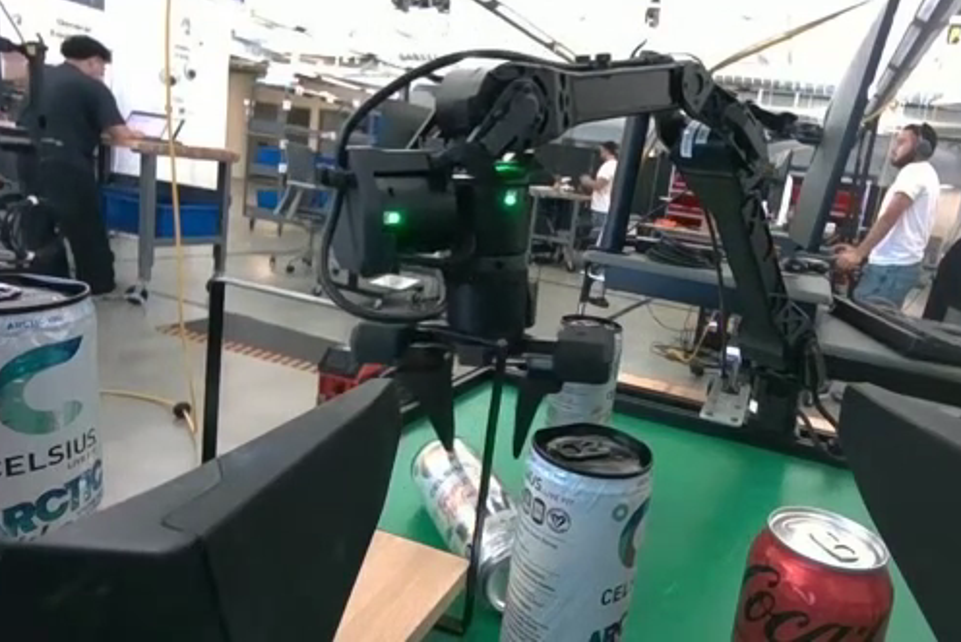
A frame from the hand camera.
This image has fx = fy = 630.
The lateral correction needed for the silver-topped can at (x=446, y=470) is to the left.
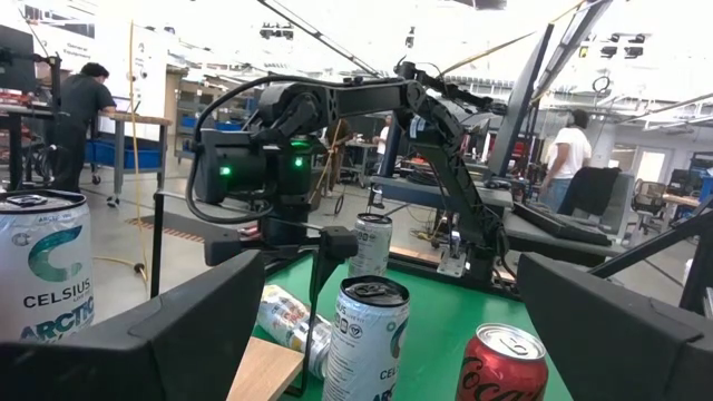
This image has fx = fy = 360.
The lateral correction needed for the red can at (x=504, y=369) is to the right.
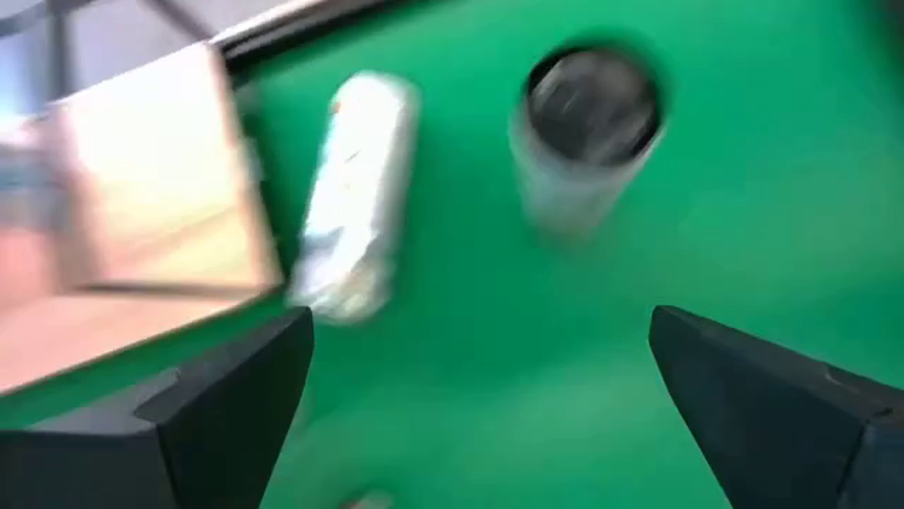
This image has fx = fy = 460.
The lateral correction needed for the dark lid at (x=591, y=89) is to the right.
